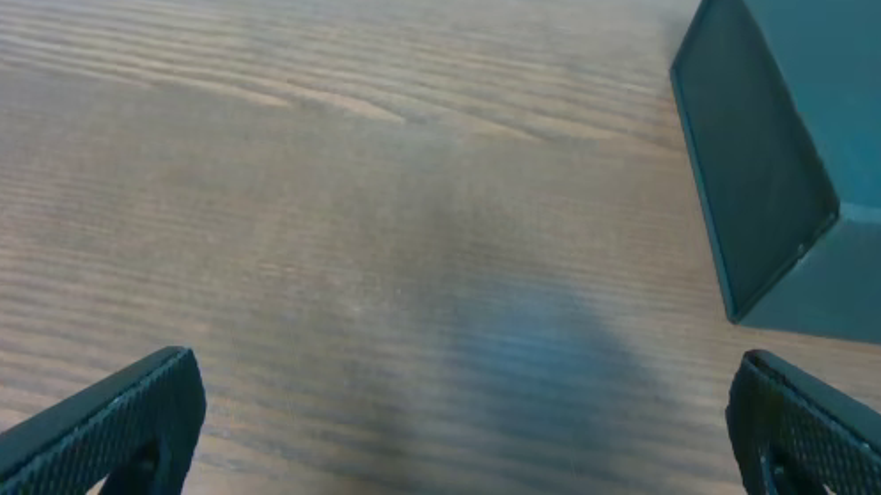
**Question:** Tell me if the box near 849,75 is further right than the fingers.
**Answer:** yes

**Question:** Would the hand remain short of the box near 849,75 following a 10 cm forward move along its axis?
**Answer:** yes

